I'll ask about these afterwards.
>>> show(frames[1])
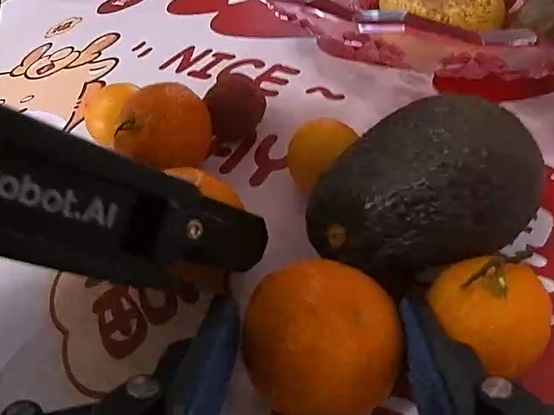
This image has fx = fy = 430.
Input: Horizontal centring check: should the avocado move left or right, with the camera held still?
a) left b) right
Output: a
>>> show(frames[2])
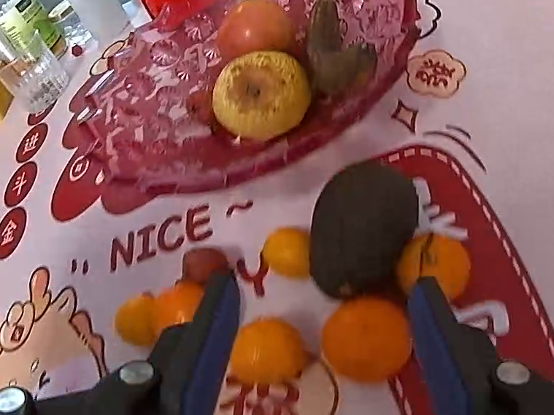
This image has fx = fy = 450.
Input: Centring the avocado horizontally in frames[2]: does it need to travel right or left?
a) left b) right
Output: a
